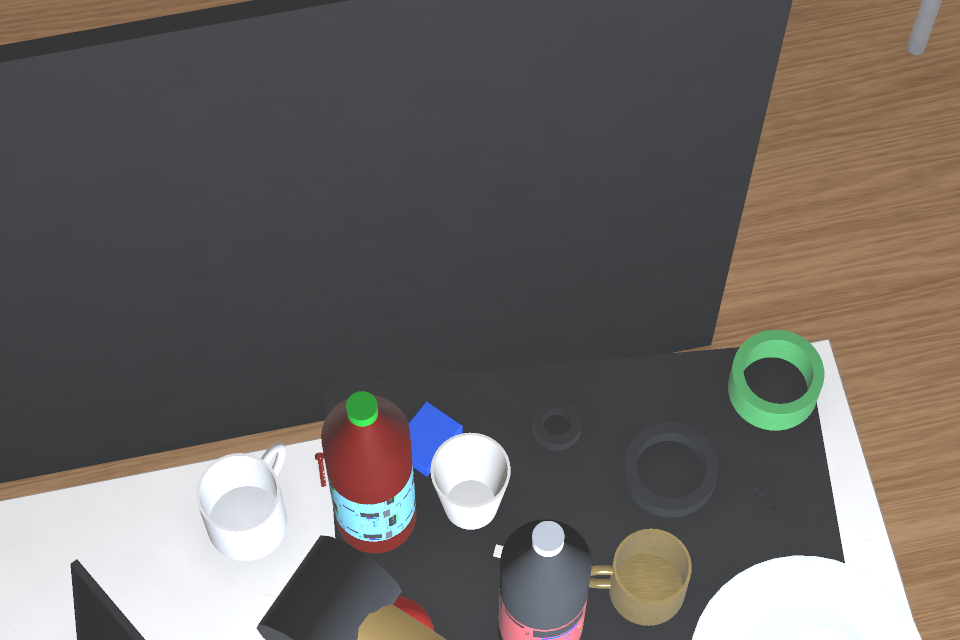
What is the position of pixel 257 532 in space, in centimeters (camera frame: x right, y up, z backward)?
(-23.1, -22.1, -229.1)

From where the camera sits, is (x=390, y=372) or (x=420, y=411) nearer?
(x=420, y=411)

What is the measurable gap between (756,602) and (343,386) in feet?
1.68

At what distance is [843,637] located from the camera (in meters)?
2.32

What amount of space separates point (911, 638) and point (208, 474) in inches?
29.80

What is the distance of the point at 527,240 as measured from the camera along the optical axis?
9.146 ft

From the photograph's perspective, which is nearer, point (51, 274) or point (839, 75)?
point (51, 274)

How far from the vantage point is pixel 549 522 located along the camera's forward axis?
6.726ft

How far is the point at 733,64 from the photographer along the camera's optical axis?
98.00 inches

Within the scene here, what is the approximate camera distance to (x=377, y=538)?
231.9 cm

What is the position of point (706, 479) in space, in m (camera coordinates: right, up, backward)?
(0.244, -0.172, -2.373)

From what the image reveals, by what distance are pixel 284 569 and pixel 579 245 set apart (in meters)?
0.69

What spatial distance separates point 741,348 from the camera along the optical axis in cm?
241.1

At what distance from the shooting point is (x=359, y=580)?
1.76 m

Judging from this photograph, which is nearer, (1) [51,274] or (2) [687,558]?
(2) [687,558]

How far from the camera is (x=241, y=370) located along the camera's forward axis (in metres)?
2.96

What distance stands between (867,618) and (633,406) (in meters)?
0.34
